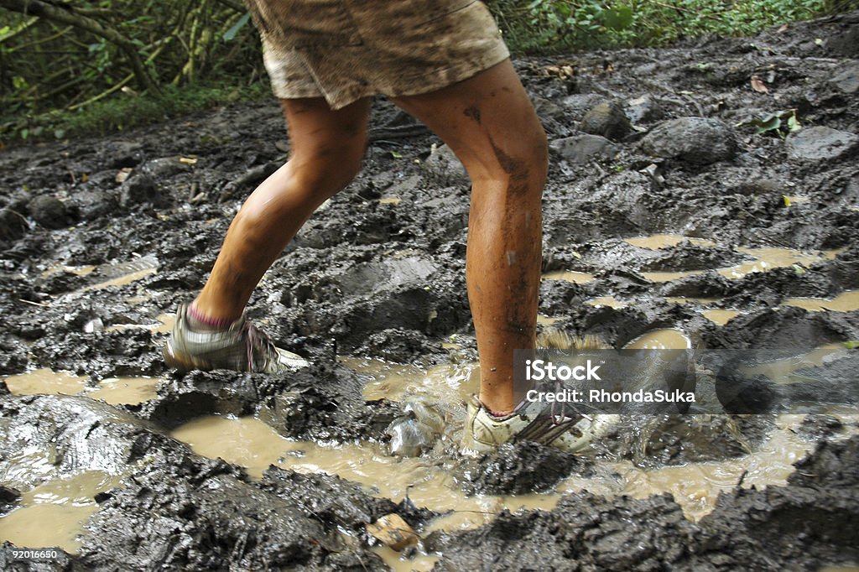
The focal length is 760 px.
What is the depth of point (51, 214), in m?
4.54
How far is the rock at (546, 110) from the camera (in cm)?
542.6
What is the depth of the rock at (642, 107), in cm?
534.4
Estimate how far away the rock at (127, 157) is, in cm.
593.4
